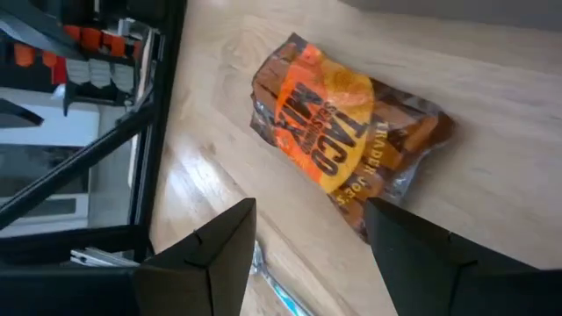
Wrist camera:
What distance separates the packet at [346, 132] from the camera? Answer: From the lens, the packet at [346, 132] is about 0.145 m away.
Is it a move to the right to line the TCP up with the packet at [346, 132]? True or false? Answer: true
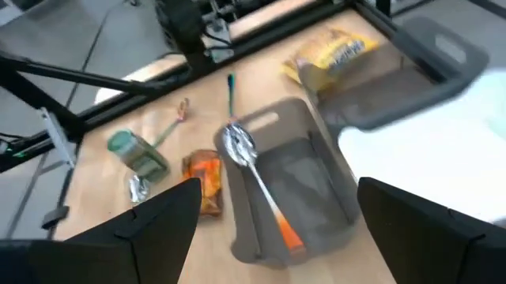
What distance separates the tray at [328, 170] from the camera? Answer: From the lens, the tray at [328, 170] is about 0.364 m away.
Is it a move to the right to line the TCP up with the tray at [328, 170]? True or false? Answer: true
